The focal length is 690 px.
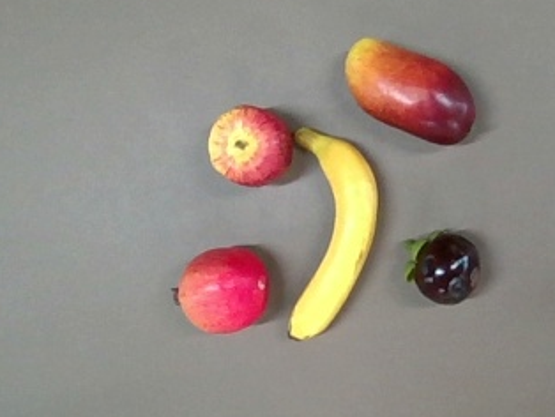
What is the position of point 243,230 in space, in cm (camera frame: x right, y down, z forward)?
(-3.1, 2.1, 65.5)

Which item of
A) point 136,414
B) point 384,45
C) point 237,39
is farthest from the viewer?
point 136,414

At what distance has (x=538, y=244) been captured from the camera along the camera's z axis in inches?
22.93

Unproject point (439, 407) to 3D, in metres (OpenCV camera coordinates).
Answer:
(0.149, 0.184, 0.614)

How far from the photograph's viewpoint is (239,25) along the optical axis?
2.113 feet

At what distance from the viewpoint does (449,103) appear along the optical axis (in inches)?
21.52

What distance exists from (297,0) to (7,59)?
292mm

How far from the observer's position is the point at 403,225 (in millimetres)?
614

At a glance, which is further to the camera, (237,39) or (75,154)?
(75,154)

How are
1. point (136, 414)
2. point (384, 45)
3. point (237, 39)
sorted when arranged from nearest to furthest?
point (384, 45) < point (237, 39) < point (136, 414)

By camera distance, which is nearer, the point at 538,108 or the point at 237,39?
the point at 538,108

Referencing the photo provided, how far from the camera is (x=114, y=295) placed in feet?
2.27

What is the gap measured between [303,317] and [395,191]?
14.0 centimetres

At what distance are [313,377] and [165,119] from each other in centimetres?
28.1

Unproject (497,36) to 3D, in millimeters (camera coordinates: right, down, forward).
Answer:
(192, -150, 583)

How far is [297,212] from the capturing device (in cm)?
64.0

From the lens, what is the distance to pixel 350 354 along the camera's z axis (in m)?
0.63

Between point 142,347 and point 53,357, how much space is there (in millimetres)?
96

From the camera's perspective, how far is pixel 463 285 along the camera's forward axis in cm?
55.6

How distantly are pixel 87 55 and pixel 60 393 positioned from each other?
33.5 centimetres

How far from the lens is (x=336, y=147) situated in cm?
60.0

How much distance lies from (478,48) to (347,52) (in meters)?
0.12

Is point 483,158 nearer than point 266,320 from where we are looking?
Yes
